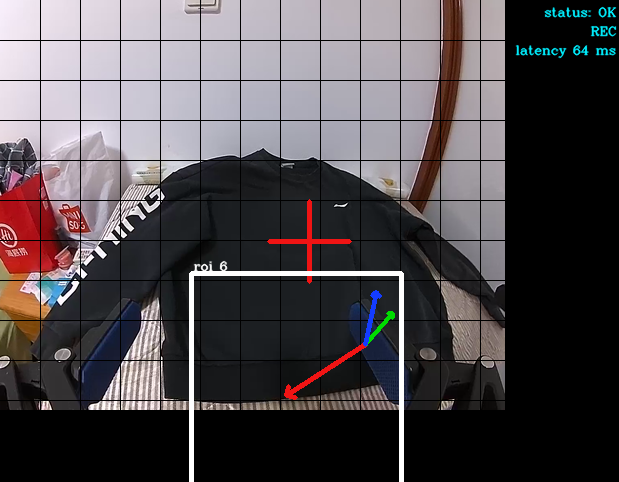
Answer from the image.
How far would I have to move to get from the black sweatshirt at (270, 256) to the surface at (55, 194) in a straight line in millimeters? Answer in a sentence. My estimate is 587 millimetres.
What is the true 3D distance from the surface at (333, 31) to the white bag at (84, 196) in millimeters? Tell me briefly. Best guess: 814 millimetres.
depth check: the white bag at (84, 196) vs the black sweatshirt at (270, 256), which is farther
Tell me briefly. the white bag
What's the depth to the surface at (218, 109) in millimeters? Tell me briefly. Close to 640 millimetres.
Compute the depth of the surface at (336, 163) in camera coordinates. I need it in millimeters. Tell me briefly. Estimated at 757 millimetres.
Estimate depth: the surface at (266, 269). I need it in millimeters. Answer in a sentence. That's 424 millimetres.
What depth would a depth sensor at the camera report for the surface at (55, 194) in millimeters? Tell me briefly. About 528 millimetres.
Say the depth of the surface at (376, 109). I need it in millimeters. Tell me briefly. Maybe 679 millimetres.
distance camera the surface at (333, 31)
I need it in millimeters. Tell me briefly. Approximately 553 millimetres.
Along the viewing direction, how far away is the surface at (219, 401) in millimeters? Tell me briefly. Around 218 millimetres.
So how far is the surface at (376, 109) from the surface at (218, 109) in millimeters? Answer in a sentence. That's roughly 481 millimetres.
